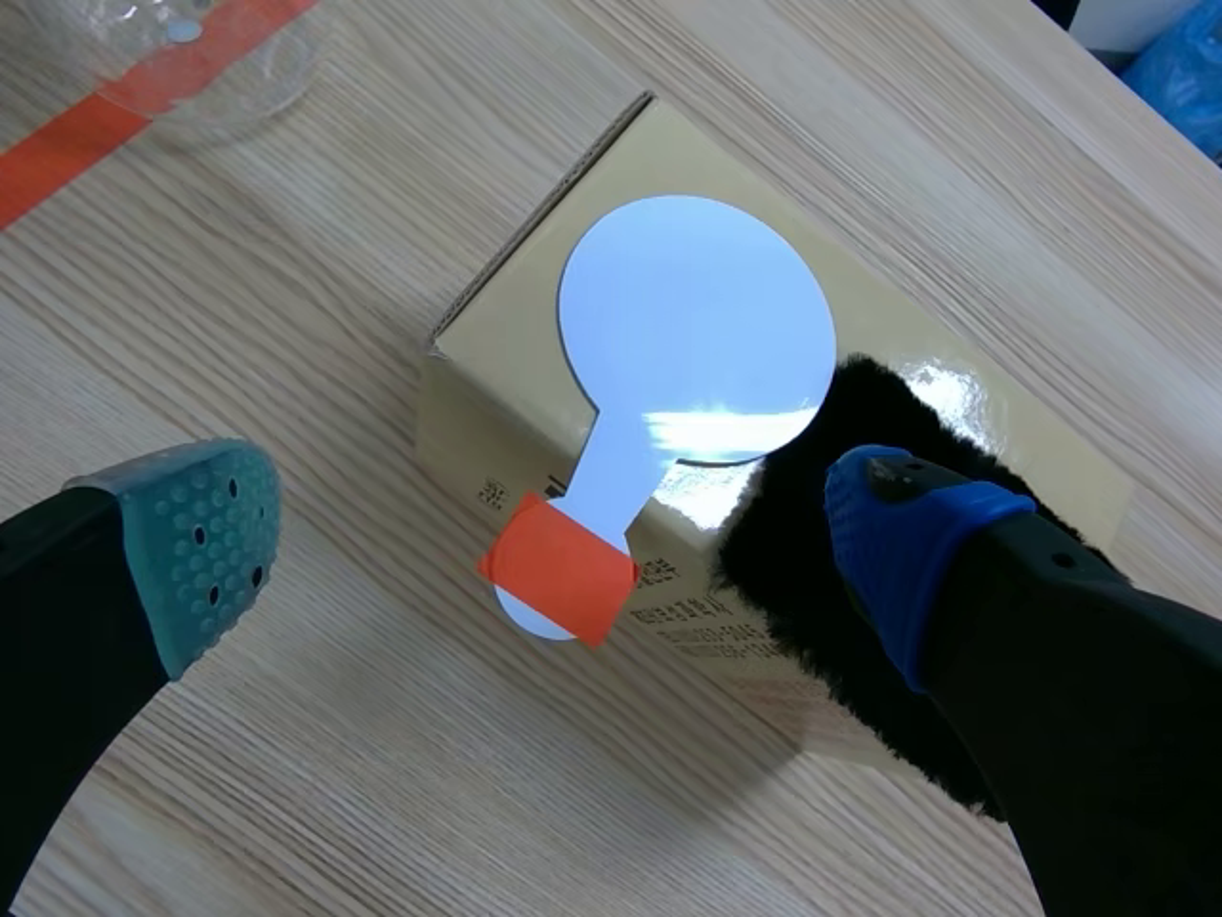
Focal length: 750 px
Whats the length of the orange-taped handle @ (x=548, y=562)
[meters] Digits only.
0.03
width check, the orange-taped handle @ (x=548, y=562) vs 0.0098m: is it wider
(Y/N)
Y.
